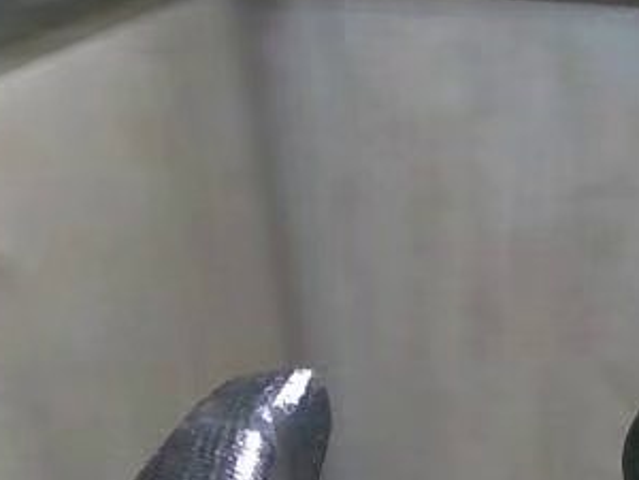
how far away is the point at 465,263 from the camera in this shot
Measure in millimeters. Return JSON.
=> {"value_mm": 781}
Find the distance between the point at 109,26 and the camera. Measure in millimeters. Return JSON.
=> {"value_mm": 614}
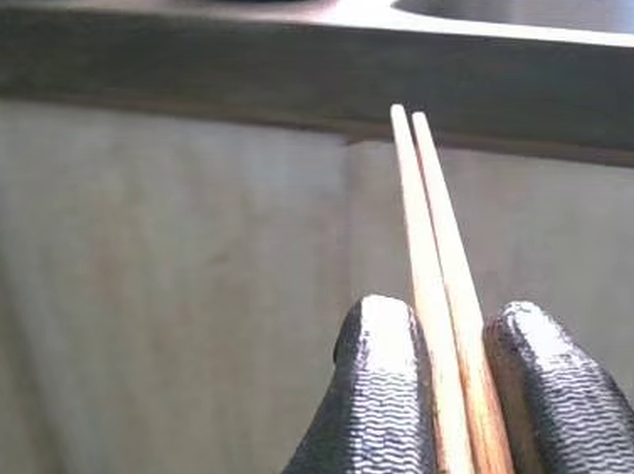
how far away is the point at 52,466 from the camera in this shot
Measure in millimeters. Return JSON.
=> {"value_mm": 963}
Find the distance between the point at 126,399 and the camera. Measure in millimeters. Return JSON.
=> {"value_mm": 872}
